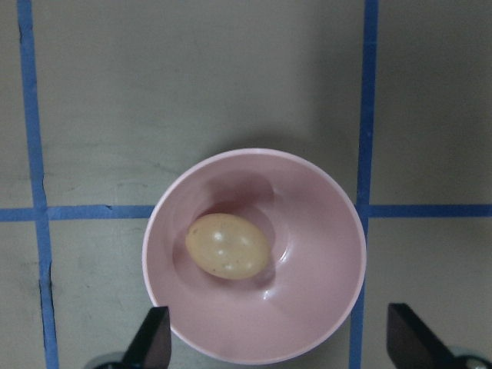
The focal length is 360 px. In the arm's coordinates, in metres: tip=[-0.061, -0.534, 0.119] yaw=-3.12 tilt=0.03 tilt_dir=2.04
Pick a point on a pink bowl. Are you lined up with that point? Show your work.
Pink bowl: pixel (267, 318)
Spot straight below the gripper: (265, 256)
Offset right in the picture ≈ 0.001 m
Offset up in the picture ≈ -0.047 m
Picture right, in the arm's axes = (cos(yaw), sin(yaw)) = (cos(-3.12), sin(-3.12)) = (-1.000, -0.022)
Picture up, in the arm's axes = (-sin(yaw), cos(yaw)) = (0.022, -1.000)
Move = offset right × picture right + offset up × picture up = 0.001 × (-1.000, -0.022) + (-0.047) × (0.022, -1.000) = (-0.002, 0.047) m
Target = tip + move = (-0.061, -0.534) + (-0.002, 0.047) = (-0.063, -0.487) m
Distance to move = √((-0.002)² + 0.047²) = 0.047 m
Lined up (within 0.02 m)? 0.047 ≥ 0.02, so no
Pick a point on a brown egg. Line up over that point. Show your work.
Brown egg: pixel (227, 246)
Spot straight below the gripper: (265, 256)
Offset right in the picture ≈ -0.025 m
Offset up in the picture ≈ 0.008 m
Picture right, in the arm's axes = (cos(yaw), sin(yaw)) = (cos(-3.12), sin(-3.12)) = (-1.000, -0.022)
Picture up, in the arm's axes = (-sin(yaw), cos(yaw)) = (0.022, -1.000)
Move = offset right × picture right + offset up × picture up = -0.025 × (-1.000, -0.022) + 0.008 × (0.022, -1.000) = (0.025, -0.007) m
Target = tip + move = (-0.061, -0.534) + (0.025, -0.007) = (-0.036, -0.541) m
Distance to move = √(0.025² + (-0.007)²) = 0.026 m
Lined up before moving (within 0.02 m)? 0.026 ≥ 0.02, so no
